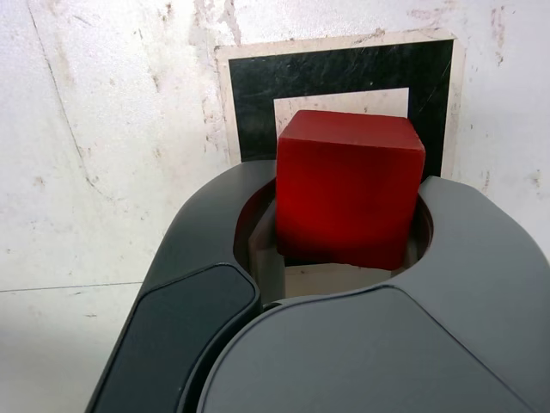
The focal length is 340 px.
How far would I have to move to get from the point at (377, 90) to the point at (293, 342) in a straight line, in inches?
4.5 inches.
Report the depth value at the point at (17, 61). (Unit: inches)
5.5 inches.
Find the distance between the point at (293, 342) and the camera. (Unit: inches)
2.3 inches.
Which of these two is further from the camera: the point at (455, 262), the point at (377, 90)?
The point at (377, 90).
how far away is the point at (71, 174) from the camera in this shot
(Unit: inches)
6.3 inches.
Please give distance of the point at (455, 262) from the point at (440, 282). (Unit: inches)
0.3 inches.
